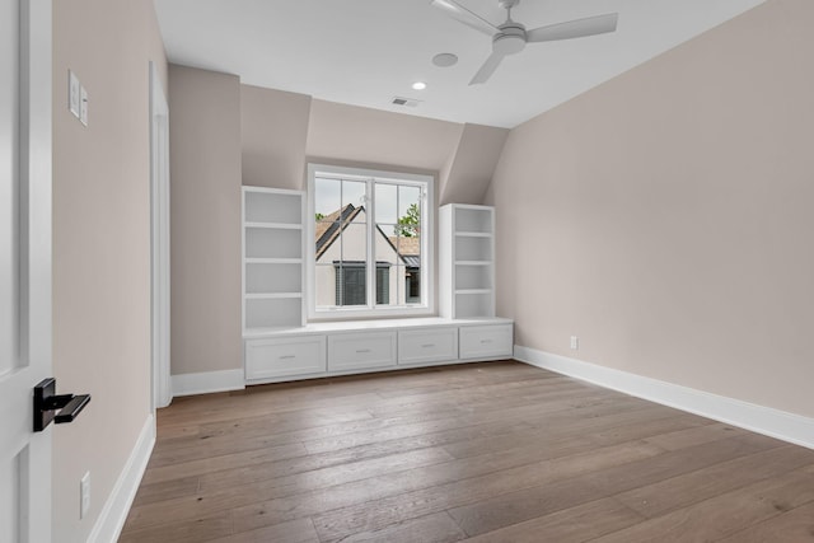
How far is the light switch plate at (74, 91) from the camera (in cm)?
134.4
